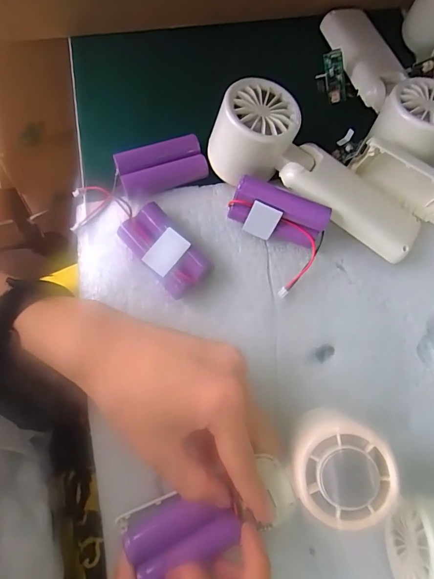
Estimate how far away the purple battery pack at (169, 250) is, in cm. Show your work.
Edges: (134, 216), (196, 284)
Physical span ~ 6.6 cm
Apparent span = sqrt((196 - 134)**2 + (284 - 216)**2) = 92 px
Focal length ~ 380 px
Distance from the camera = focal length * physical span / apparent span = 380 * 6.6 / 92 = 27.3 cm
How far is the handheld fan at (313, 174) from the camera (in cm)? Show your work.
Edges: (214, 122), (420, 223)
Physical span ~ 16.3 cm
Apparent span = sqrt((420 - 214)**2 + (223 - 122)**2) = 229 px
Distance from the camera = focal length * physical span / apparent span = 380 * 16.3 / 229 = 27.0 cm
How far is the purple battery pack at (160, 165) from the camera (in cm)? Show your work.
Edges: (119, 179), (204, 156)
Physical span ~ 6.7 cm
Apparent span = sqrt((204 - 119)**2 + (179 - 156)**2) = 88 px
Distance from the camera = focal length * physical span / apparent span = 380 * 6.7 / 88 = 28.9 cm
